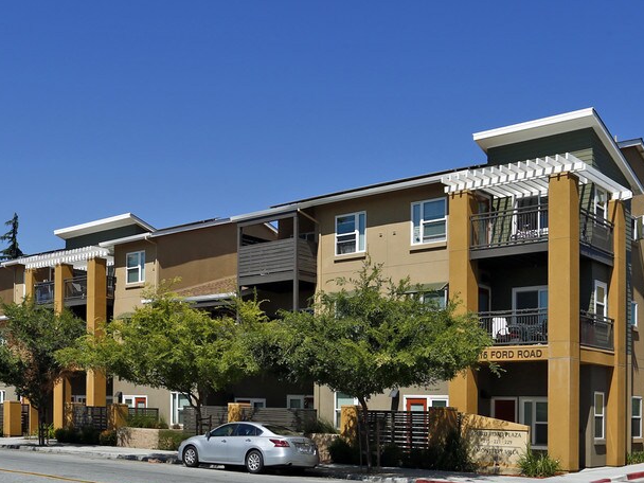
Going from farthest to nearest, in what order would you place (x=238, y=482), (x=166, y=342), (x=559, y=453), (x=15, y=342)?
(x=15, y=342), (x=166, y=342), (x=559, y=453), (x=238, y=482)

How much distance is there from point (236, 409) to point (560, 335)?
43.5 ft

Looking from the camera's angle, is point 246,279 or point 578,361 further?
point 246,279

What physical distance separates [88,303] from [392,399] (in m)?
20.3

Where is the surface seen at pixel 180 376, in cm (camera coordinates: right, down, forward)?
(-487, 466, 3197)

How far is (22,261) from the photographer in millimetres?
51152

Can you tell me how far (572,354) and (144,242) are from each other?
23397mm

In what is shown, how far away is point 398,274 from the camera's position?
32.1 meters

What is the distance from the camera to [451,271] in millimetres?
29274

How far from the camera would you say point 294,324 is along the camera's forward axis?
1028 inches

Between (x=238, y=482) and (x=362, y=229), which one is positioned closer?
(x=238, y=482)

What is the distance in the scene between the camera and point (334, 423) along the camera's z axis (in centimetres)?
3358

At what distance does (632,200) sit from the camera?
34156 millimetres

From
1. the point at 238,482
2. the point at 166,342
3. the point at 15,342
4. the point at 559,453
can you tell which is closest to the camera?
the point at 238,482

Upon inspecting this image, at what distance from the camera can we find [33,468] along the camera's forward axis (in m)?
24.3

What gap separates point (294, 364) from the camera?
2554 cm

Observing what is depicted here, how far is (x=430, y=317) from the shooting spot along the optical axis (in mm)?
24542

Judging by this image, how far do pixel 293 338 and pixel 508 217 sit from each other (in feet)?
29.2

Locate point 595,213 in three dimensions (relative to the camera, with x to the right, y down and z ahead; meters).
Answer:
(8.86, -0.91, 29.87)

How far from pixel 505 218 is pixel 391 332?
25.3ft

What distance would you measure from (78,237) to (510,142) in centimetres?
2780

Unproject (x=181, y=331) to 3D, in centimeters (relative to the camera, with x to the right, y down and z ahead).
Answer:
(-480, 307, 3186)

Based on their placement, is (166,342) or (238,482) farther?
(166,342)
